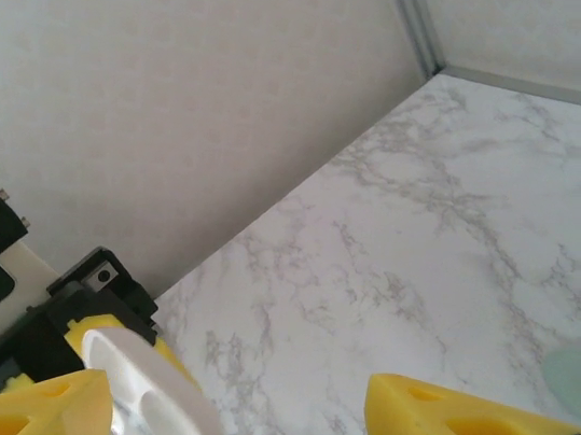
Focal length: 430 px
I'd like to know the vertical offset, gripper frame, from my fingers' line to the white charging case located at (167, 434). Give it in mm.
That's 31 millimeters down, gripper frame.

